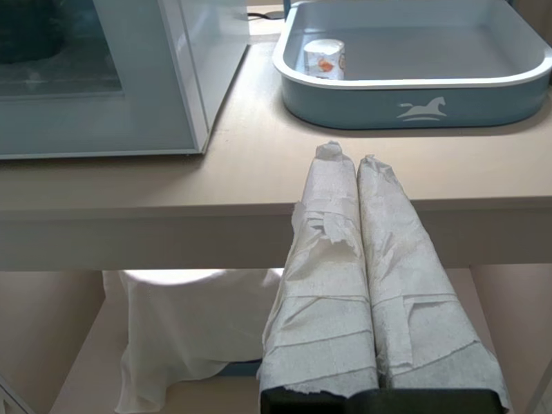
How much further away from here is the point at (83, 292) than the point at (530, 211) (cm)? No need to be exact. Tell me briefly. 53 cm farther.
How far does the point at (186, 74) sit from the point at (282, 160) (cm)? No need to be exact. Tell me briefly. About 13 cm apart.
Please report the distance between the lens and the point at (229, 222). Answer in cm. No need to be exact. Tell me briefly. 46 cm.
